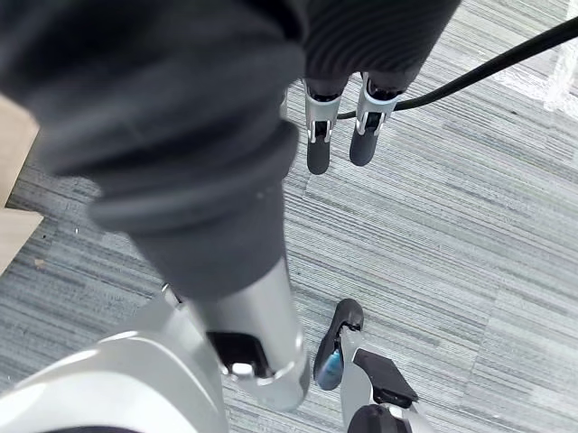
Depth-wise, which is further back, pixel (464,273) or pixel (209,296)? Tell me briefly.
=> Pixel (464,273).
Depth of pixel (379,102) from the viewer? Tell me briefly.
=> Roughly 12.3 cm from the viewpoint.
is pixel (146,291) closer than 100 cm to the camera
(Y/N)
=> Y.
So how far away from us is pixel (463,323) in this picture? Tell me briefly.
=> About 61.1 cm from the camera.
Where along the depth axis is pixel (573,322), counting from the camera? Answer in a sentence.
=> Pixel (573,322) sits about 62.4 cm away.
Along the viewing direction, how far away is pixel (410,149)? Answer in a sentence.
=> It's 62.5 cm away.
